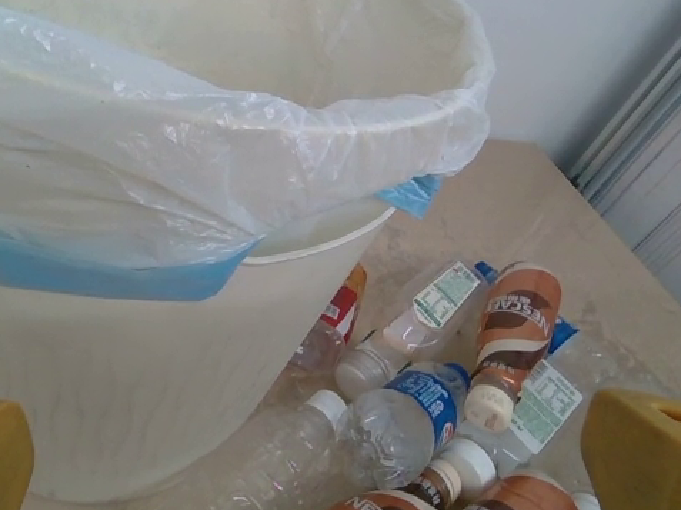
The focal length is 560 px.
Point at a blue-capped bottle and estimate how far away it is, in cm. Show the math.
Position in the image: (393, 430)
Endpoints: (371, 391), (436, 449)
Apparent size = sqrt((436 - 371)^2 + (449 - 391)^2) = 87 px
True size: about 5.6 cm
Distance = focal length * true size / apparent size = 560 * 5.6 / 87 = 36.0 cm
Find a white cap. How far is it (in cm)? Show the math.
Position in the image: (488, 405)
Endpoints: (482, 426), (497, 387)
Apparent size = sqrt((497 - 482)^2 + (426 - 387)^2) = 42 px
True size: about 3.0 cm
Distance = focal length * true size / apparent size = 560 * 3.0 / 42 = 40.0 cm
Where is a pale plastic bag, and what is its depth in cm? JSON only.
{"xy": [47, 27], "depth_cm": 11.7}
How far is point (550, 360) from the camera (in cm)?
49.8
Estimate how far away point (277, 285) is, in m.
0.201
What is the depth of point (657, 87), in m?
0.790
